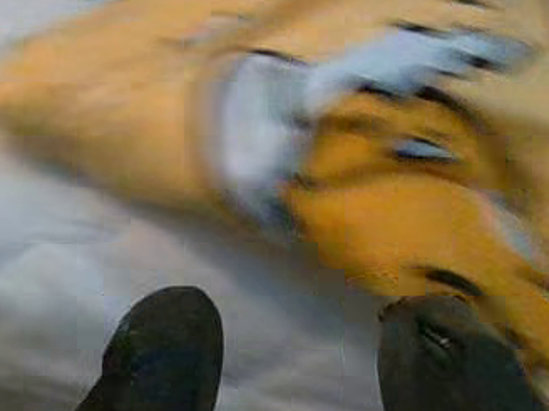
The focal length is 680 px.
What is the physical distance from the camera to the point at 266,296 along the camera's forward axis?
0.337 metres

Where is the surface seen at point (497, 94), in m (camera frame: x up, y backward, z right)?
(0.046, -0.293, 0.093)

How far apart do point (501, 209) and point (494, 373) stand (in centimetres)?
21.7

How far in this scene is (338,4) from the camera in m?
0.387

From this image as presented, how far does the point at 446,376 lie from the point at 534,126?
23.8 cm

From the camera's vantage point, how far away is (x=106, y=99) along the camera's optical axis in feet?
1.198

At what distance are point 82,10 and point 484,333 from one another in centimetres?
45.1

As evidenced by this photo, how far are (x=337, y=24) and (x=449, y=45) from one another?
0.231ft

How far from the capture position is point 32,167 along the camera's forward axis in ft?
1.312

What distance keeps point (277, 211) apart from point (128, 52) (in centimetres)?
17.2

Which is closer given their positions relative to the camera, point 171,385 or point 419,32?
point 171,385

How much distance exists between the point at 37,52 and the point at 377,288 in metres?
0.278

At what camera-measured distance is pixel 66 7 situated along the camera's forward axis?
493 millimetres

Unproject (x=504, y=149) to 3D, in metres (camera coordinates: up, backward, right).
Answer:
(0.022, -0.287, 0.095)

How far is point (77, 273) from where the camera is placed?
37.5cm

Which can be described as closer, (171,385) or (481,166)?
(171,385)

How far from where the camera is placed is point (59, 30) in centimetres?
45.1

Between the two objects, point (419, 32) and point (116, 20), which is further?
point (116, 20)

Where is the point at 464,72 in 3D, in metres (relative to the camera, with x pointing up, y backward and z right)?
(0.056, -0.300, 0.081)

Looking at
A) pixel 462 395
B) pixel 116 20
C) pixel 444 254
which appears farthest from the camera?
pixel 116 20

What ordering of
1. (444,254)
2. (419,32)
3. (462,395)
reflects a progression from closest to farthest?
(462,395) < (444,254) < (419,32)

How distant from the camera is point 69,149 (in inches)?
14.74

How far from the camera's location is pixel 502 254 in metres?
0.272
